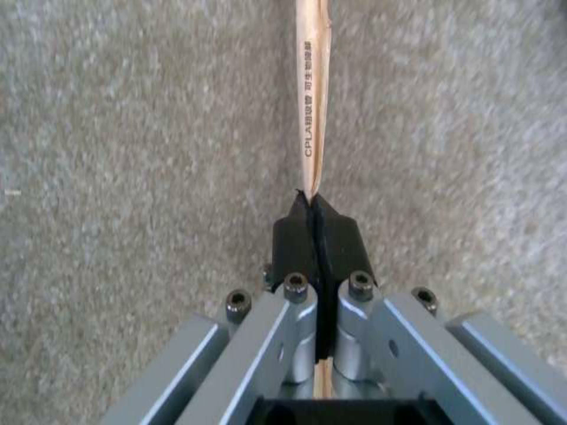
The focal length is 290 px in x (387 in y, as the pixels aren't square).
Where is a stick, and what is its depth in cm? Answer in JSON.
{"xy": [312, 88], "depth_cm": 12.5}
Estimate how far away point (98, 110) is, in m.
0.135
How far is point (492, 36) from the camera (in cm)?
14.8
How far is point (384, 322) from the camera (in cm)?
8.2
